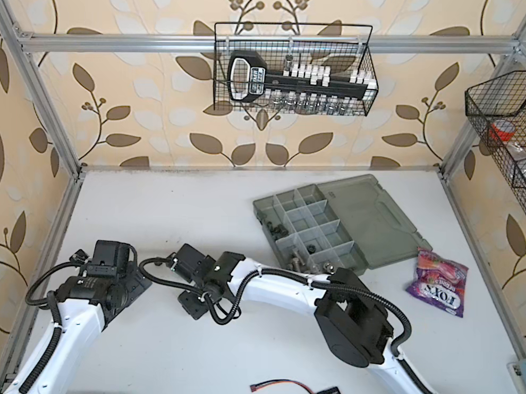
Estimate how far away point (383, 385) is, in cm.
61.8
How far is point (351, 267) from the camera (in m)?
1.01
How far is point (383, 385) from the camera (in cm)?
62.3
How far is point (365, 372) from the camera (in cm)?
60.2
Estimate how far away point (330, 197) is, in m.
1.13
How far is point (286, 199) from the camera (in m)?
1.12
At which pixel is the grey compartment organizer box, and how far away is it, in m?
(356, 219), 1.090 m
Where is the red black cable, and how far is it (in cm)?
(258, 385), 82.7 cm
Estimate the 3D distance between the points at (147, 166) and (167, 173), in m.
0.09
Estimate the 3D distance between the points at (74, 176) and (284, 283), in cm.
91.4
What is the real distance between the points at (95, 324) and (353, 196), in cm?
82.7
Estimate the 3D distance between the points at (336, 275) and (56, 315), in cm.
40.0
